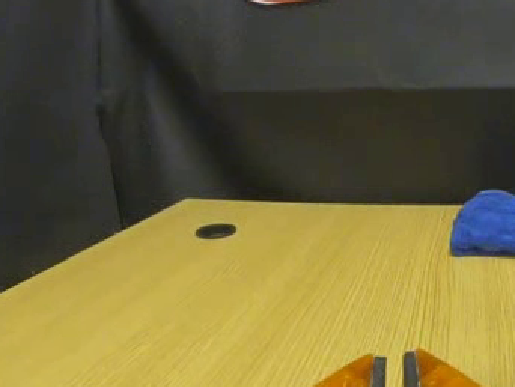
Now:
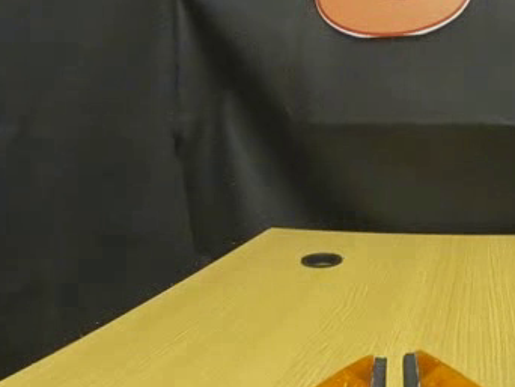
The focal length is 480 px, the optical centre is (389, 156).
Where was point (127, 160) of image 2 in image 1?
[54, 137]
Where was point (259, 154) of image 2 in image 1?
[177, 126]
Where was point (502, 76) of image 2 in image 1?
[405, 38]
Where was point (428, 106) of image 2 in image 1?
[331, 72]
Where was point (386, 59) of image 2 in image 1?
[290, 24]
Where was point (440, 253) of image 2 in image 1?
[336, 224]
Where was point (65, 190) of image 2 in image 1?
out of view
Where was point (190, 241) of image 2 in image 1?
[121, 215]
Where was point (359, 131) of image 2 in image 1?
[265, 100]
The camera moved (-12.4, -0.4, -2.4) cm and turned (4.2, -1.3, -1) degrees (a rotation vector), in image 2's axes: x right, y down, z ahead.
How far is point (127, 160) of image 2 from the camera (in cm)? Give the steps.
In image 1: (54, 137)
Lens distortion: too large to triangulate
Depth by eye ≈ 73.7 cm
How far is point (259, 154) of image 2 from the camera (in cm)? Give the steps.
In image 1: (177, 126)
Lens distortion: too large to triangulate
Depth by eye ≈ 81.1 cm
